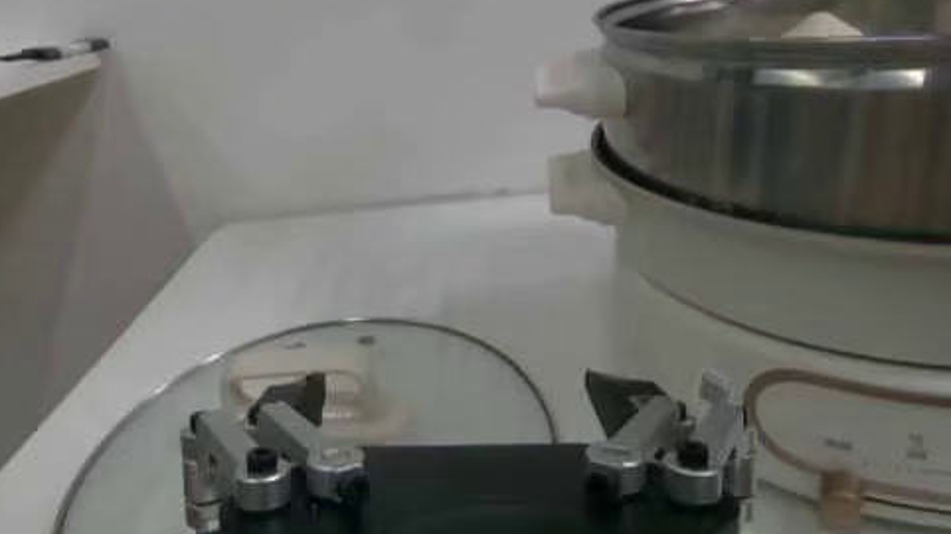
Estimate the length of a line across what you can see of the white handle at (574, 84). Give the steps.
Actual size ≈ 4.4 cm
Edges: (536, 84), (623, 84)
Apparent size = 623 - 536 = 87 px
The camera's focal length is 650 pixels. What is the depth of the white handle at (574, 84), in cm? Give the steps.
Distance from the camera = focal length × actual size / apparent size = 650 × 4.4 / 87 = 32.9 cm
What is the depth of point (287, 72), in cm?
68.9
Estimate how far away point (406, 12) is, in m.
0.657
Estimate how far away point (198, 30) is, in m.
0.678
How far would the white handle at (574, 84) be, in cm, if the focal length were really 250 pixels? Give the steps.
Distance from the camera = focal length × actual size / apparent size = 250 × 4.4 / 87 = 12.6 cm
